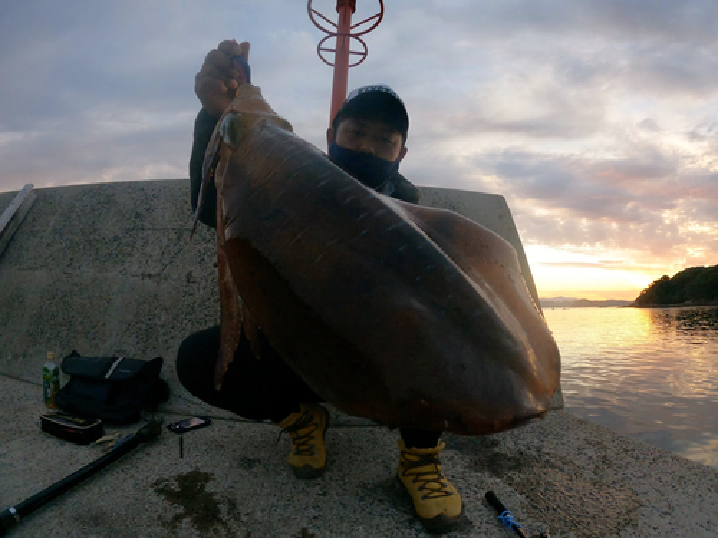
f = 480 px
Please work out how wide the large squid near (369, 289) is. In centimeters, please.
approx. 26.2 cm
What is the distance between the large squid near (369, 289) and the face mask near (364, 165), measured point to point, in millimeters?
approx. 662 mm
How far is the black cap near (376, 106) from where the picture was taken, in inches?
approx. 47.6 in
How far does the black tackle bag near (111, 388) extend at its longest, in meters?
approx. 0.315 m
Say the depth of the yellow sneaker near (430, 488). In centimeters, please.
approx. 96.0 cm
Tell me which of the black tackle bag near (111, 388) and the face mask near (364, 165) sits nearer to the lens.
the face mask
